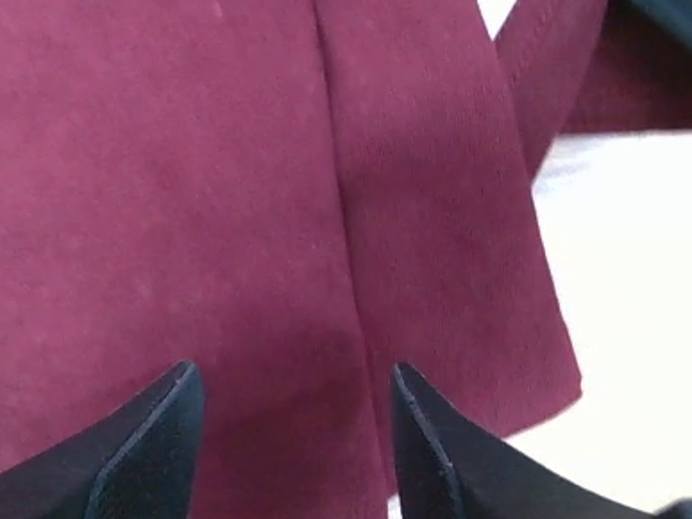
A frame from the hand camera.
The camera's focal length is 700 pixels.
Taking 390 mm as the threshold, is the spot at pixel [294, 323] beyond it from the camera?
no
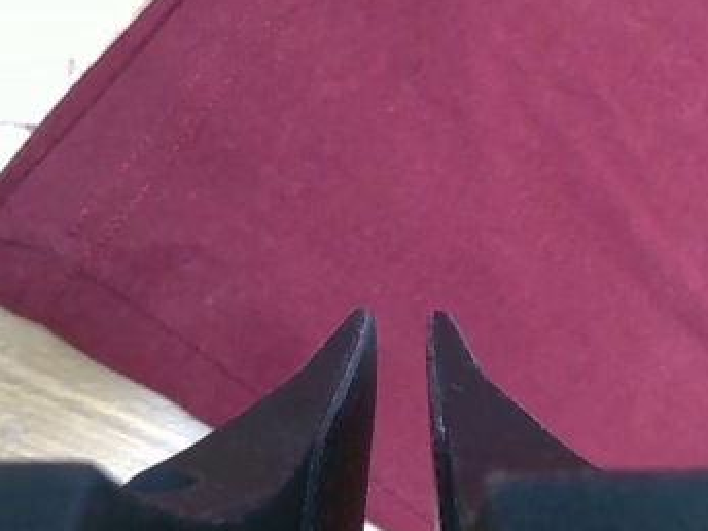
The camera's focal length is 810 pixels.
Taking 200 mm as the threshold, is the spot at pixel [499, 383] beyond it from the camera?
yes
